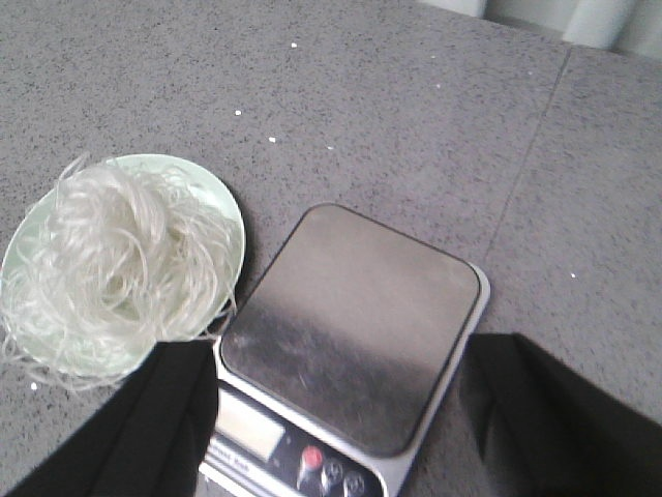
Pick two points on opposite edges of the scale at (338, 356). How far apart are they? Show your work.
Real size ≈ 14.2 cm
Edges: (233, 323), (432, 416)
Apparent size = √((432 - 233)² + (416 - 323)²) = 220 px
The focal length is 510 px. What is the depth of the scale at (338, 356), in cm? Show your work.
Distance = focal length · real size / apparent size = 510 · 14.2 / 220 = 32.9 cm
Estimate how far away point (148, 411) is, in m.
0.08
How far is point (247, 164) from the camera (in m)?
0.44
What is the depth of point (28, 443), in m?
0.35
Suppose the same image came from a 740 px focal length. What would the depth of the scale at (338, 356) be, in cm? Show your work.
Distance = focal length · real size / apparent size = 740 · 14.2 / 220 = 47.8 cm
